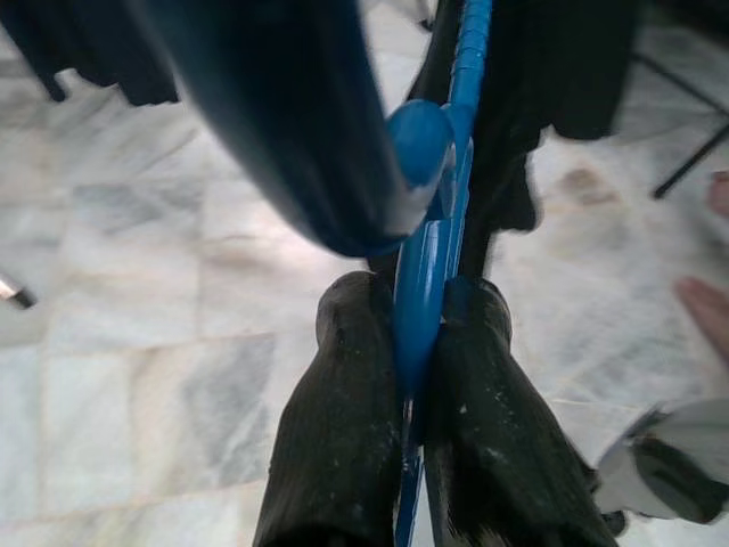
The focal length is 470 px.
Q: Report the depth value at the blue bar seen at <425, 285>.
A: Looks like 76 mm.
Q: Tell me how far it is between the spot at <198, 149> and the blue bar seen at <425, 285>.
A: 990 mm
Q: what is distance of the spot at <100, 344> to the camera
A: About 800 mm from the camera.
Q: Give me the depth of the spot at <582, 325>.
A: About 867 mm.
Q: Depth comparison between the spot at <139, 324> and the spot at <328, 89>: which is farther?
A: That's the spot at <139, 324>.
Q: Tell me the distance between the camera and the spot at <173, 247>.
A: About 872 mm from the camera.
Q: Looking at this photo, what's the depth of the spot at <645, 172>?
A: 1011 mm, roughly.
